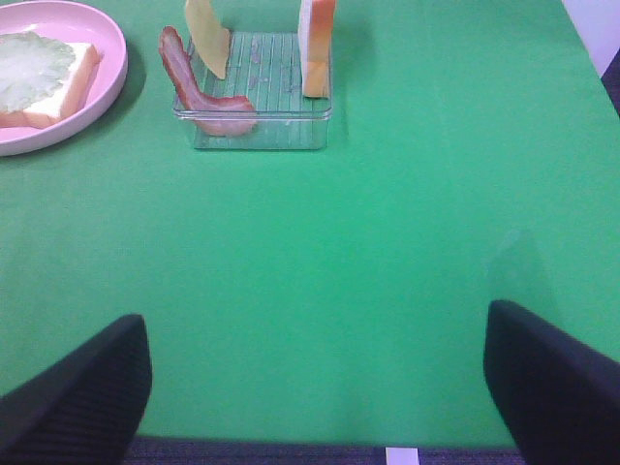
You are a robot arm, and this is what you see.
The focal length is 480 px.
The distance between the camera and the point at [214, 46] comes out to 48.9cm.
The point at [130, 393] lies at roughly 10.7cm from the camera.
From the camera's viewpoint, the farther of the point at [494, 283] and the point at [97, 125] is the point at [97, 125].
